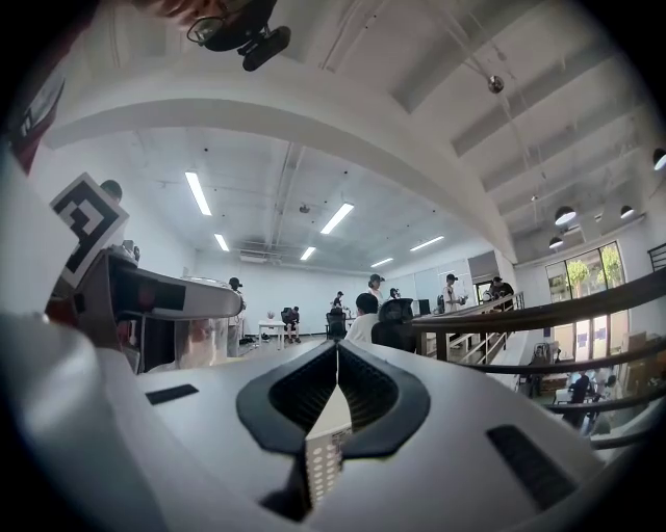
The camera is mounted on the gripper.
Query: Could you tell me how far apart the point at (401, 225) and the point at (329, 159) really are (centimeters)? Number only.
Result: 326.5
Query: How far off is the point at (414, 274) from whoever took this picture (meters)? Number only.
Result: 5.490
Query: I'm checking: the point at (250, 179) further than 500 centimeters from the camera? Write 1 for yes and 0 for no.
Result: 0
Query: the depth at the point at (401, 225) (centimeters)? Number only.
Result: 484.6
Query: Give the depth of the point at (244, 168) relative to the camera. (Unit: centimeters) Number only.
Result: 236.4
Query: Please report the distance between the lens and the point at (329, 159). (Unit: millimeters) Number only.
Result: 2546
